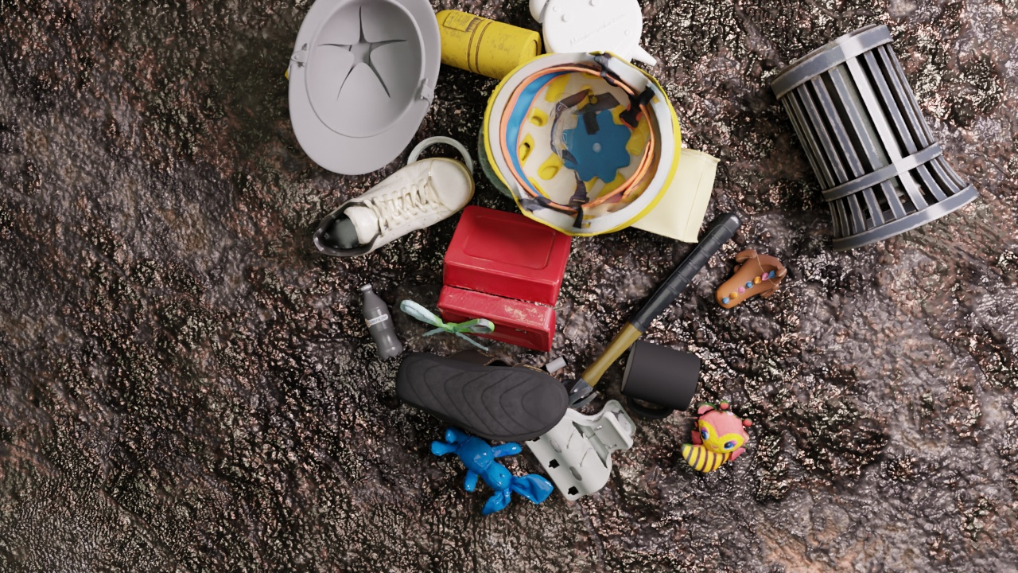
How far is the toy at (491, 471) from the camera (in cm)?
103.7
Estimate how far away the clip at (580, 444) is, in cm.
102.1
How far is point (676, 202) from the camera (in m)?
0.909
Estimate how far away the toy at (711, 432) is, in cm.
100.0
